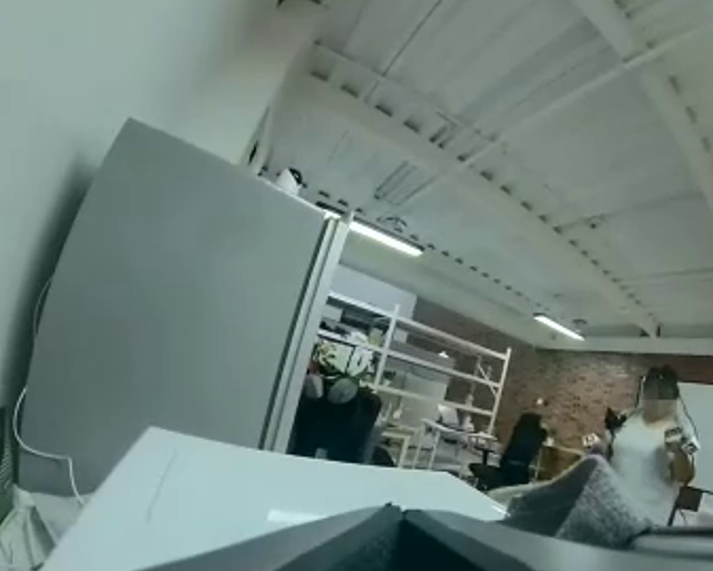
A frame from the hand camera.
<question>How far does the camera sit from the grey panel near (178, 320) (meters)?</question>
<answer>0.66 m</answer>
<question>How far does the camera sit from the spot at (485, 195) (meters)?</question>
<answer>2.76 m</answer>
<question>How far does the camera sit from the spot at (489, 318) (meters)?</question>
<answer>4.97 m</answer>
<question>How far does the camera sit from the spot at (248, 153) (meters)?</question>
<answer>1.63 m</answer>
